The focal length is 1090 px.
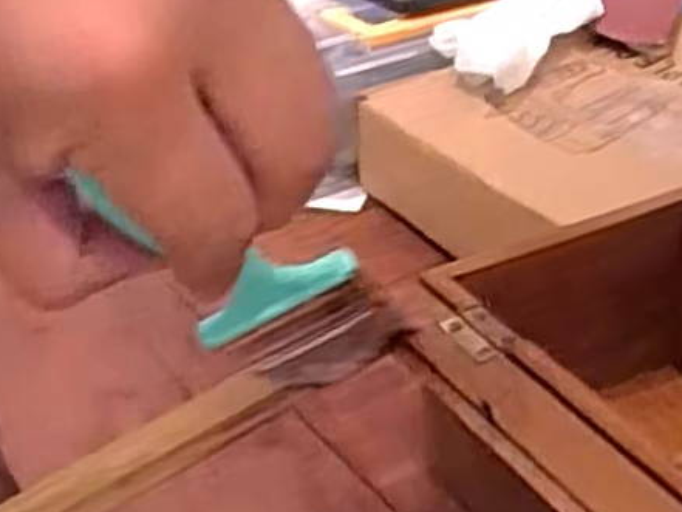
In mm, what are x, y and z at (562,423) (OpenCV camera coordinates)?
(63, 48, 313)

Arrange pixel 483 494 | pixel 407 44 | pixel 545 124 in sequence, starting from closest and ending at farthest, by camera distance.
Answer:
pixel 483 494
pixel 545 124
pixel 407 44

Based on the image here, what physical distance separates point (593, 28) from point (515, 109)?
75mm

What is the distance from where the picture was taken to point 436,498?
0.400 meters

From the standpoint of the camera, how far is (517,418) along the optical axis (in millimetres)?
317

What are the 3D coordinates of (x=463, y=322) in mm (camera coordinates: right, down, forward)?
(40, 22, 355)

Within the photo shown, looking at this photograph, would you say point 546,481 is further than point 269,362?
No

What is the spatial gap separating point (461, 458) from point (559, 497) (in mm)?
109

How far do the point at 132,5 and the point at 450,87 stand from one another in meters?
0.393

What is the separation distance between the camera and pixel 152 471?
1.111 ft

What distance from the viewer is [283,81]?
22.4 cm

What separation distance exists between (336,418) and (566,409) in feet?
0.445

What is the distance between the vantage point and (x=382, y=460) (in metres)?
0.416

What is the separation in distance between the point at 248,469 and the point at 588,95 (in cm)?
26.4

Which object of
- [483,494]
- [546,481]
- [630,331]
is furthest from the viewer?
[630,331]

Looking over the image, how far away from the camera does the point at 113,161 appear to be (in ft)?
0.669

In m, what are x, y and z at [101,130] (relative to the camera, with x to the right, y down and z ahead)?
(-0.043, -0.023, 0.197)

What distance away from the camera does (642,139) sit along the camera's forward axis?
1.648ft

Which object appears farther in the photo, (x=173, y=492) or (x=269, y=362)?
(x=173, y=492)

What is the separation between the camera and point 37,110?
19.9 centimetres

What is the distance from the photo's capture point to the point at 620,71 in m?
0.561

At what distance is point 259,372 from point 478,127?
0.801ft

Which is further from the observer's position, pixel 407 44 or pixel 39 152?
pixel 407 44
